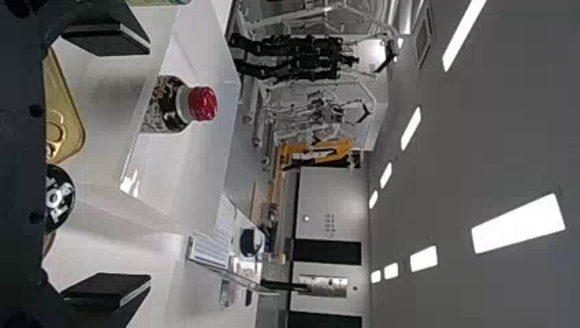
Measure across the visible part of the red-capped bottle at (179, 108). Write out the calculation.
Physical size ≈ 6.6 cm
Opposite edges: (178, 132), (181, 80)
Apparent size = sqrt((181 - 178)^2 + (132 - 80)^2) = 52 px
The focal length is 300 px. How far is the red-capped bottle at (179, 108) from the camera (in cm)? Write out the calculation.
Depth = focal length * physical size / apparent size = 300 * 6.6 / 52 = 38.1 cm
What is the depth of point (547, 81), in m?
2.324
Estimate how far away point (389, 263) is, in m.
6.758
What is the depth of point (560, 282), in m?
2.107
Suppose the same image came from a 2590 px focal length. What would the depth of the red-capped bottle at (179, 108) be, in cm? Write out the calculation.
Depth = focal length * physical size / apparent size = 2590 * 6.6 / 52 = 328.7 cm
